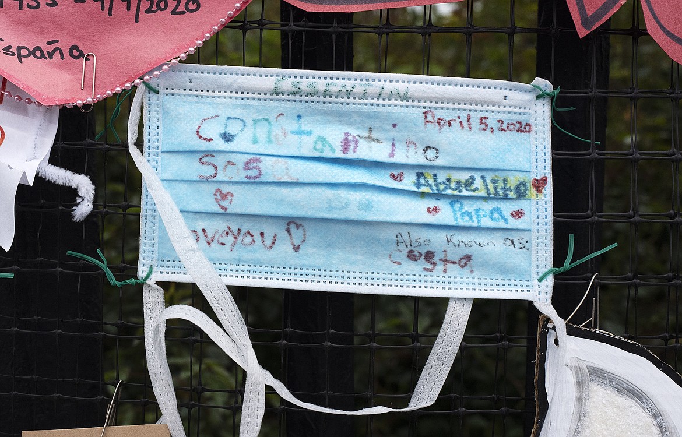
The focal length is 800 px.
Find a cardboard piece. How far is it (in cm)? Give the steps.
Position in the image: (108, 433)
Opposite edges: (21, 434), (169, 432)
Size in the image = sqrt((169 - 21)^2 + (434 - 432)^2) = 148 px
Real size ≈ 6.4 cm
Depth = focal length * real size / size in the image = 800 * 6.4 / 148 = 34.6 cm
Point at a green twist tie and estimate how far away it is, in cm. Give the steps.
Position in the image: (108, 271)
Opposite edges: (67, 252), (144, 283)
Size in the image = sqrt((144 - 67)^2 + (283 - 252)^2) = 83 px
Real size ≈ 3.6 cm
Depth = focal length * real size / size in the image = 800 * 3.6 / 83 = 34.7 cm
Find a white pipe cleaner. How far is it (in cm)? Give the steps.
Position in the image: (73, 183)
Opposite edges: (43, 161), (91, 207)
Size in the image = sqrt((91 - 43)^2 + (207 - 161)^2) = 66 px
Real size ≈ 2.9 cm
Depth = focal length * real size / size in the image = 800 * 2.9 / 66 = 35.2 cm
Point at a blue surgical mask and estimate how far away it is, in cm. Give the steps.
Position in the image: (354, 182)
Opposite edges: (150, 161), (549, 203)
Size in the image = sqrt((549 - 150)^2 + (203 - 161)^2) = 401 px
Real size ≈ 17.4 cm
Depth = focal length * real size / size in the image = 800 * 17.4 / 401 = 34.7 cm
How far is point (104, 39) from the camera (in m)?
0.34
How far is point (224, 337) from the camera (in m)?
0.34
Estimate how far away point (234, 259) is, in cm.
34.6
